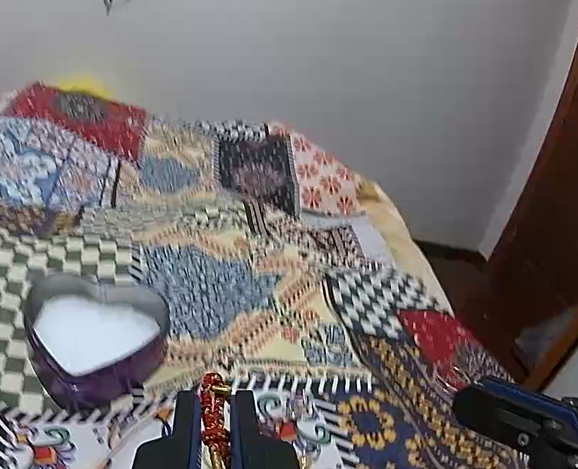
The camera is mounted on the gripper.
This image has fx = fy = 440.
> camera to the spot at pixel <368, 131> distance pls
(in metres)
1.740 metres from the camera.
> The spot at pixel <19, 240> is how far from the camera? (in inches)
Estimated at 12.8 inches.
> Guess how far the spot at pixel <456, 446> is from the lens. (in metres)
It's 0.263 metres away.
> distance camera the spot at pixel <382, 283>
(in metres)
Estimated at 0.474 metres.
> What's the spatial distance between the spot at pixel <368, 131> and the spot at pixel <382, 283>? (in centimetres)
137.2 centimetres or so.
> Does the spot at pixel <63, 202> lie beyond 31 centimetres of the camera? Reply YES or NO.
YES
